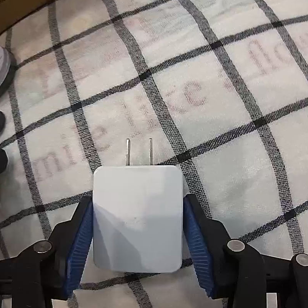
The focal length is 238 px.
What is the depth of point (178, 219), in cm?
10.8
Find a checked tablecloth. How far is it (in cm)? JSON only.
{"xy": [268, 91], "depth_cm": 13.1}
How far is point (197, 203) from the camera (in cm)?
10.8
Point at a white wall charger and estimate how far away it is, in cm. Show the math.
Location: (137, 219)
Edge pixels: (93, 205), (183, 206)
Apparent size = sqrt((183 - 93)**2 + (206 - 205)**2) = 90 px
True size ~ 4.4 cm
Depth = focal length * true size / apparent size = 238 * 4.4 / 90 = 11.6 cm
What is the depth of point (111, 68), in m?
0.157
